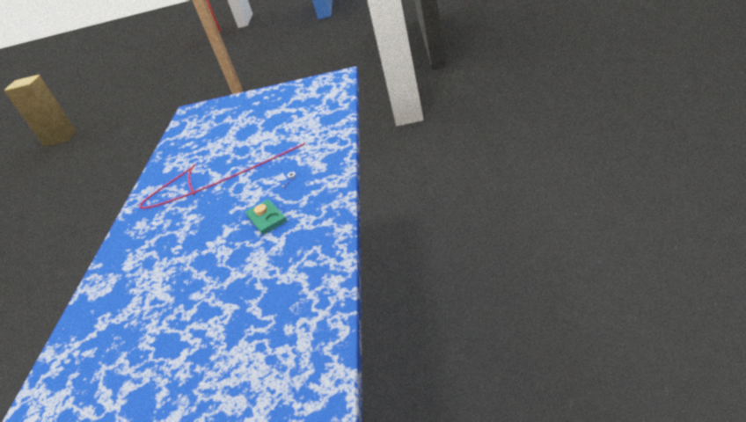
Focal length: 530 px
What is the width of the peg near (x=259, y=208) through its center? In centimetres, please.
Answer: Approx. 2.4 cm
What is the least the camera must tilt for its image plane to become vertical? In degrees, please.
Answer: Approx. 37°
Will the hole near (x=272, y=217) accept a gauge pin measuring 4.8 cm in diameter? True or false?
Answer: False
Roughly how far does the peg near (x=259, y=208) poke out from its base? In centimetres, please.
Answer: Approx. 0.8 cm
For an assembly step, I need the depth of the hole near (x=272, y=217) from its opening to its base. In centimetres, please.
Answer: Approx. 0.5 cm
